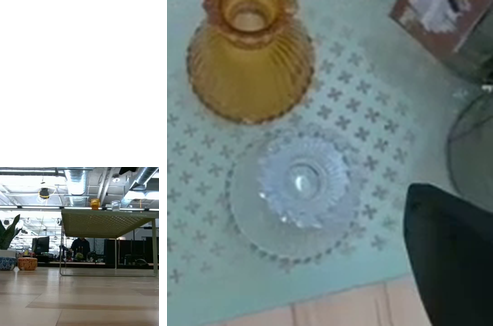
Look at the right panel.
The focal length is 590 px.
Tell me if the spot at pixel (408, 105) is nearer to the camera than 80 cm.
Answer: Yes
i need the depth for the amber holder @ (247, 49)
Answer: 23.9 cm
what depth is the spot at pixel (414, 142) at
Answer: 32.4 cm
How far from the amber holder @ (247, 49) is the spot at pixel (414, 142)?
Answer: 12.0 cm
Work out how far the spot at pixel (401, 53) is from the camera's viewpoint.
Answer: 32.9 cm
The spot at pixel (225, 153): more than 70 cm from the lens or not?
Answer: No
